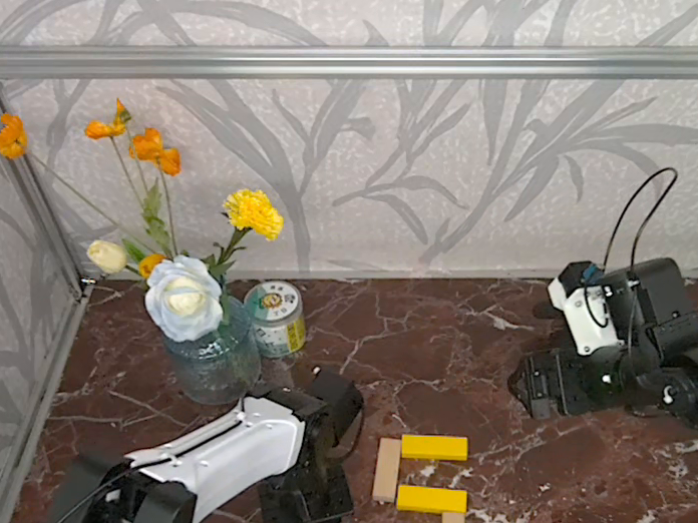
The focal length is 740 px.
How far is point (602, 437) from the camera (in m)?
1.035
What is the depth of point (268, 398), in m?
0.689
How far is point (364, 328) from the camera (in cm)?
117.4
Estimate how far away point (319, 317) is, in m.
1.184
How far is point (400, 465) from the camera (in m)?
1.000
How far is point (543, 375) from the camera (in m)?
0.723
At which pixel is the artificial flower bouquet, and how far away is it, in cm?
(186, 301), 75.6 cm
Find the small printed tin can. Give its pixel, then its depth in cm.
(275, 310), 107.6 cm
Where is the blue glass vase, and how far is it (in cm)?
(205, 370), 108.6 cm
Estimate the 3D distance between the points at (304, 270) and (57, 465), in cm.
49.5
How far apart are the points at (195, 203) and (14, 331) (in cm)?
33.0
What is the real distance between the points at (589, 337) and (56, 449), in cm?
74.6
